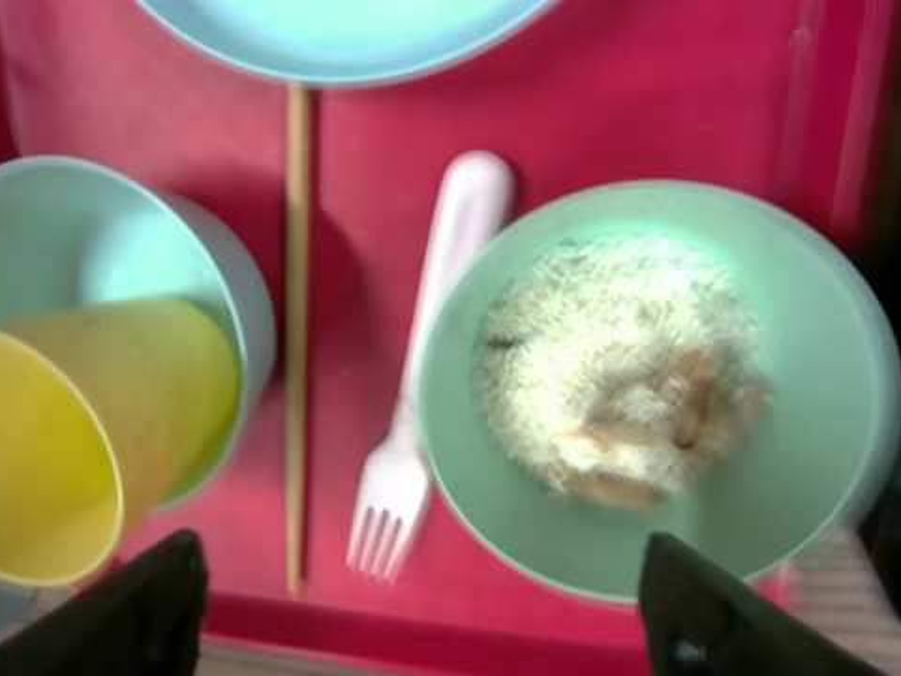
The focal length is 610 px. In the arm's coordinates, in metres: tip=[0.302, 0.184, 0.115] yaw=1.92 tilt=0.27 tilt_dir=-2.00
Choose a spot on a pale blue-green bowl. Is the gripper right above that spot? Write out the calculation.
Pale blue-green bowl: pixel (355, 44)
Spot straight below the gripper: (487, 365)
Offset right in the image: about -0.045 m
Offset up in the image: about 0.099 m
Image right, in the arm's axes = (cos(yaw), sin(yaw)) = (cos(1.92), sin(1.92)) = (-0.342, 0.940)
Image up, in the arm's axes = (-sin(yaw), cos(yaw)) = (-0.940, -0.342)
Move = offset right * image right + offset up * image up = -0.045 * (-0.342, 0.940) + 0.099 * (-0.940, -0.342) = (-0.078, -0.076) m
Goal = tip + move = (0.302, 0.184) + (-0.078, -0.076) = (0.224, 0.108) m
Length of the move = sqrt((-0.078)^2 + (-0.076)^2) = 0.109 m
Lined up (within 0.02 m)? 0.109 >= 0.02, so no
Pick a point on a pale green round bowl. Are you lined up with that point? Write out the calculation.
Pale green round bowl: pixel (800, 479)
Spot straight below the gripper: (487, 365)
Offset right in the image: about 0.091 m
Offset up in the image: about -0.022 m
Image right, in the arm's axes = (cos(yaw), sin(yaw)) = (cos(1.92), sin(1.92)) = (-0.342, 0.940)
Image up, in the arm's axes = (-sin(yaw), cos(yaw)) = (-0.940, -0.342)
Move = offset right * image right + offset up * image up = 0.091 * (-0.342, 0.940) + (-0.022) * (-0.940, -0.342) = (-0.010, 0.093) m
Goal = tip + move = (0.302, 0.184) + (-0.010, 0.093) = (0.292, 0.277) m
Length of the move = sqrt((-0.010)^2 + 0.093^2) = 0.094 m
Lined up (within 0.02 m)? 0.094 >= 0.02, so no
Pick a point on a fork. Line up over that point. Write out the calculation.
Fork: pixel (475, 186)
Spot straight below the gripper: (487, 365)
Offset right in the image: about -0.006 m
Offset up in the image: about 0.056 m
Image right, in the arm's axes = (cos(yaw), sin(yaw)) = (cos(1.92), sin(1.92)) = (-0.342, 0.940)
Image up, in the arm's axes = (-sin(yaw), cos(yaw)) = (-0.940, -0.342)
Move = offset right * image right + offset up * image up = -0.006 * (-0.342, 0.940) + 0.056 * (-0.940, -0.342) = (-0.051, -0.025) m
Goal = tip + move = (0.302, 0.184) + (-0.051, -0.025) = (0.251, 0.159) m
Length of the move = sqrt((-0.051)^2 + (-0.025)^2) = 0.057 m
Lined up to begin with (within 0.02 m)? 0.057 >= 0.02, so no
